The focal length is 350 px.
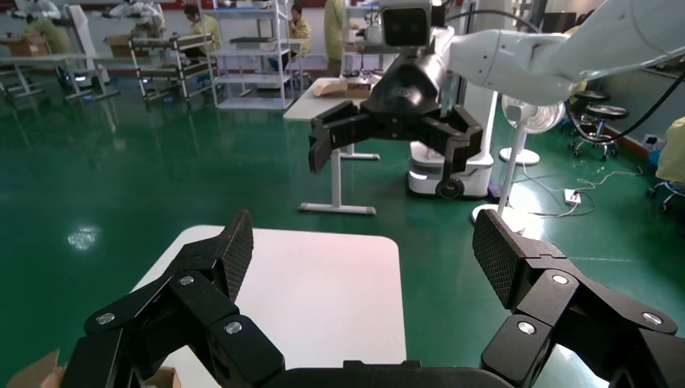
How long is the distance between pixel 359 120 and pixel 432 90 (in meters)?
0.128

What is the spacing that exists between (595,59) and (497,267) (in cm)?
59.1

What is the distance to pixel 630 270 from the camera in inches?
76.32

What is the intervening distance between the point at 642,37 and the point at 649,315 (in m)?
0.568

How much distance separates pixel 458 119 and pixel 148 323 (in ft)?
1.626

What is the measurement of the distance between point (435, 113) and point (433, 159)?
7.446ft

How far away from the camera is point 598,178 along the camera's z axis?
9.490ft

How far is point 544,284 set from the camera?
103mm

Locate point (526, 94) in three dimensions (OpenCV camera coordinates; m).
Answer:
(0.345, -0.195, 0.660)

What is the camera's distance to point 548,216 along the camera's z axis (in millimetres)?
2391

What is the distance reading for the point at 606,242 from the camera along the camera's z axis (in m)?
2.155

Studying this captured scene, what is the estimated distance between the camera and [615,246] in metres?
2.115

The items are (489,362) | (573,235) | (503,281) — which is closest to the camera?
(489,362)

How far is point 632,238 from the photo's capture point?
219.3 cm

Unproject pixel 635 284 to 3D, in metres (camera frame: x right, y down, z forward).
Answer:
(1.543, 0.454, 1.841)

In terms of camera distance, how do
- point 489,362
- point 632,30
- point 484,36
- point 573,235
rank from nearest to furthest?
point 489,362
point 632,30
point 484,36
point 573,235

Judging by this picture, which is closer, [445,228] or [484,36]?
[484,36]

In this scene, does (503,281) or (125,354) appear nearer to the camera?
(125,354)

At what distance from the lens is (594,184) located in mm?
2799

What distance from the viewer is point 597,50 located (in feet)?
1.772

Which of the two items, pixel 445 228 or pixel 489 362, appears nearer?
pixel 489 362

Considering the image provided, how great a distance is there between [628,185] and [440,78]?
306.0 centimetres

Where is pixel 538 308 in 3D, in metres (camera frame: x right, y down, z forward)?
(0.052, 0.029, 0.093)
